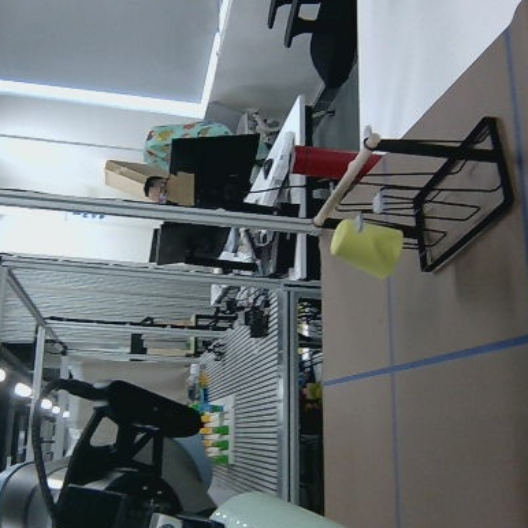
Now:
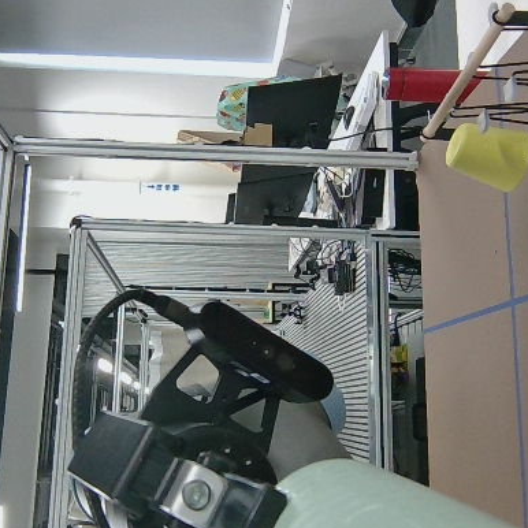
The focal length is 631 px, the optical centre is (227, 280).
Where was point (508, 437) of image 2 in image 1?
[383, 488]
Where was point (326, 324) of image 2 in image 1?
[242, 364]
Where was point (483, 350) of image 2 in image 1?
[367, 408]
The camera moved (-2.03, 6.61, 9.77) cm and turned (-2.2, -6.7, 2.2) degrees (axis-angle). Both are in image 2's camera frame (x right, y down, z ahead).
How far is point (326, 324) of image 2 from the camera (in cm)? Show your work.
Match in image 1: (242, 364)
Lens distortion: small
Without the rotation = (242, 364) rotated by (2.2, 6.7, -2.2) degrees = (319, 338)
Shift in y = 338 - 324 = 14 px
Pixels from centre = 338 - 280 = 58 px
Depth = (focal length · move down - pixels from centre · move ahead) / shift = (631 · 6.61 - 58 · 9.77) / 14 = (4170.91 - 566.66) / 14 = 3604.25 / 14 = 257.4 cm
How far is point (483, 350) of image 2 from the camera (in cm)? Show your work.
Match in image 1: (367, 408)
Lens distortion: small
Without the rotation = (367, 408) rotated by (2.2, 6.7, -2.2) degrees = (450, 380)
Shift in x = 450 - 483 = -33 px
Pixels from centre = 450 - 227 = 223 px
Depth = (focal length · move right - pixels from centre · move ahead) / shift = (631 · (-2.03) - 223 · 9.77) / (-33) = (-1280.93 - 2178.71) / (-33) = -3459.64 / (-33) = 104.8 cm
